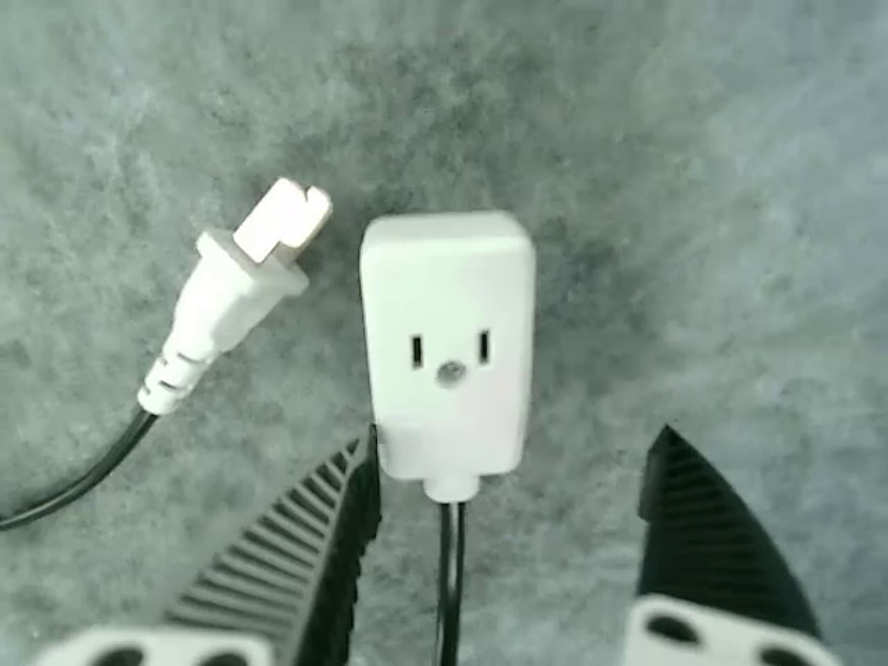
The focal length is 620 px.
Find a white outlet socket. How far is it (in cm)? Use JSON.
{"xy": [447, 340], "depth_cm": 10.5}
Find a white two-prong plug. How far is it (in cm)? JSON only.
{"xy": [236, 299], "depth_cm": 11.5}
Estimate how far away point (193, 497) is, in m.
0.138
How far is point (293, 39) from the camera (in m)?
0.119
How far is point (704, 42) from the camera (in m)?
0.127
